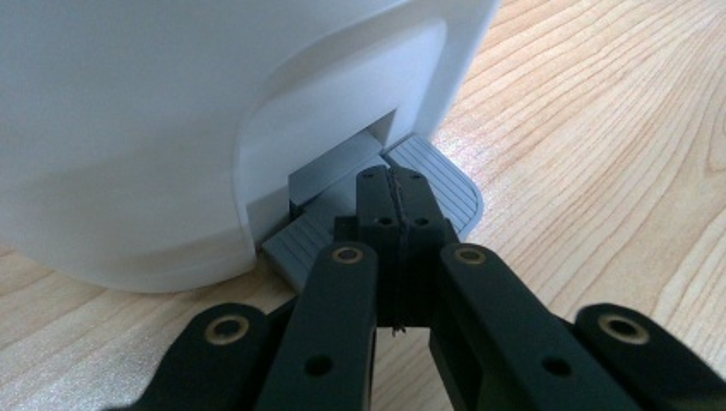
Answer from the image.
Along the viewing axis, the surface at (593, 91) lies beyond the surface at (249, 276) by 2.7 in.
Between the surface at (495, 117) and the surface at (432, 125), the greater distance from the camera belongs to the surface at (495, 117).
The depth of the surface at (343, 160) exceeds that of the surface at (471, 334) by 2.1 in.
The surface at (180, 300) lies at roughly 4.2 in from the camera.
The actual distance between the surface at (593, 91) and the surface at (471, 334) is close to 6.7 in.
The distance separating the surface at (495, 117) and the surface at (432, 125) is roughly 1.8 in.
